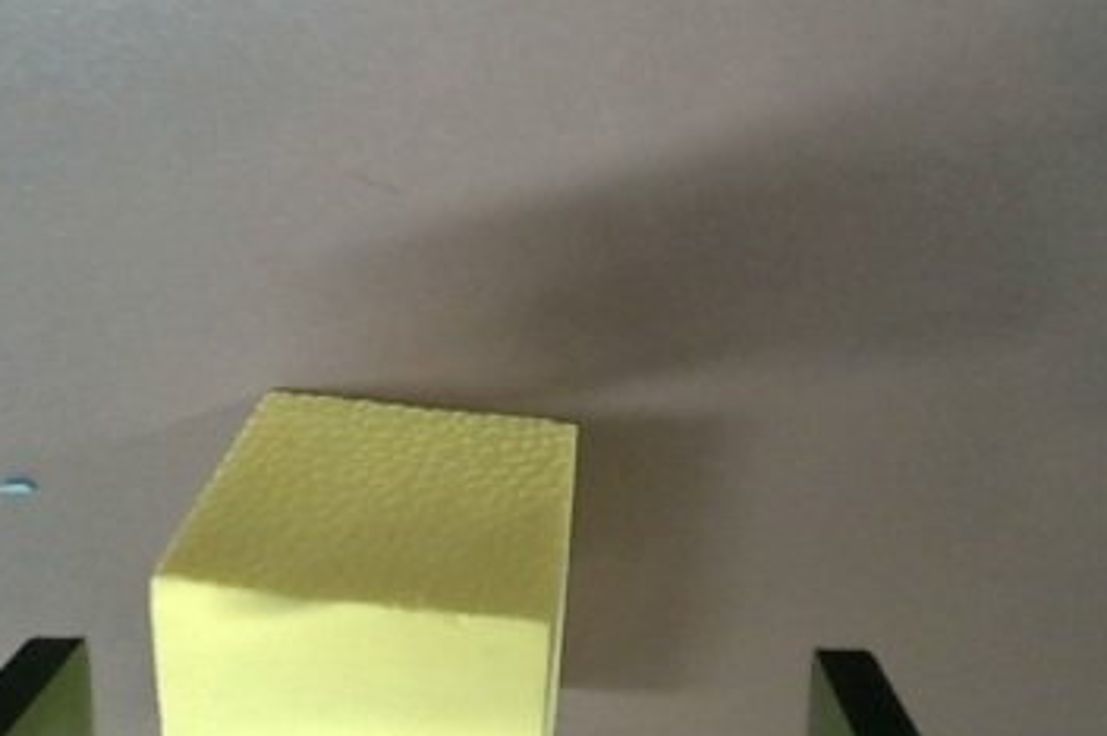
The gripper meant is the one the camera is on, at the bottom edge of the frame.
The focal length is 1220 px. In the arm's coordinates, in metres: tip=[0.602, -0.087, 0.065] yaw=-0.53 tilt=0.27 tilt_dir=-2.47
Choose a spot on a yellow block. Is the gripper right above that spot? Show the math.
Yellow block: pixel (366, 690)
Going straight down, the gripper lands at: (465, 650)
Gap right in the image ~ -0.015 m
Gap up in the image ~ -0.008 m
Image right, in the arm's axes = (cos(yaw), sin(yaw)) = (cos(-0.53), sin(-0.53)) = (0.863, -0.506)
Image up, in the arm's axes = (-sin(yaw), cos(yaw)) = (0.506, 0.863)
Move = gap right * image right + gap up * image up = -0.015 * (0.863, -0.506) + (-0.008) * (0.506, 0.863) = (-0.017, 0.001) m
Goal = tip + move = (0.602, -0.087) + (-0.017, 0.001) = (0.585, -0.086) m
Distance to move = sqrt((-0.017)**2 + 0.001**2) = 0.017 m
Lined up (within 0.02 m)? 0.017 < 0.02, so yes
